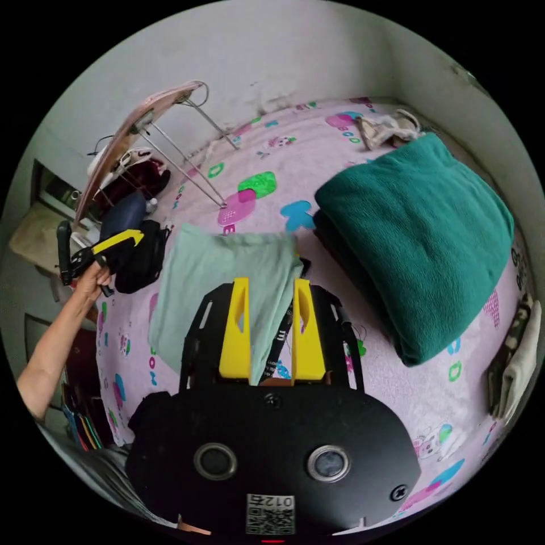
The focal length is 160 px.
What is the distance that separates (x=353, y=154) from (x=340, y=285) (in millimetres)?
556

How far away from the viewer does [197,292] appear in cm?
48.8

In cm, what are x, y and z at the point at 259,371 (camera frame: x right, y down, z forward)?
(-3.6, 22.5, 34.8)

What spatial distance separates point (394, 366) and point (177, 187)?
1404 millimetres

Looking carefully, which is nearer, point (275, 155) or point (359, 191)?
point (359, 191)

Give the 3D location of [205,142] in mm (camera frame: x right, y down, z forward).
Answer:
(-574, -1131, 977)

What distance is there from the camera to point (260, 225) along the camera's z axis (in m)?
0.526

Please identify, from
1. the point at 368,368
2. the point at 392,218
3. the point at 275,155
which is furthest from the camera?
the point at 275,155

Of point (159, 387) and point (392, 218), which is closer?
point (392, 218)

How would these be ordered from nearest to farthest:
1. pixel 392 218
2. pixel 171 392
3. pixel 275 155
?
pixel 392 218 → pixel 171 392 → pixel 275 155

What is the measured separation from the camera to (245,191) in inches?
24.21

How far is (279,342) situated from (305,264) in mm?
211

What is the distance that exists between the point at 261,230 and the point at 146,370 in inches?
32.43

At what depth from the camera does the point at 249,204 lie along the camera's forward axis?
0.578m

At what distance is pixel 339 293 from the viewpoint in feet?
1.211

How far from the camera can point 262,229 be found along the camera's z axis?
1.697ft

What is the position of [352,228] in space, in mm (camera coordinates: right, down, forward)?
(123, -78, 226)

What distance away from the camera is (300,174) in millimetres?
545

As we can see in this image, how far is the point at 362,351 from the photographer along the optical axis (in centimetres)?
31.3

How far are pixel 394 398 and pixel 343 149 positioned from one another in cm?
87.6

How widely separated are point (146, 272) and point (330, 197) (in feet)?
2.417

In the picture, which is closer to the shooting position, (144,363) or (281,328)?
(281,328)

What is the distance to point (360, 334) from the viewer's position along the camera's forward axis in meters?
0.324
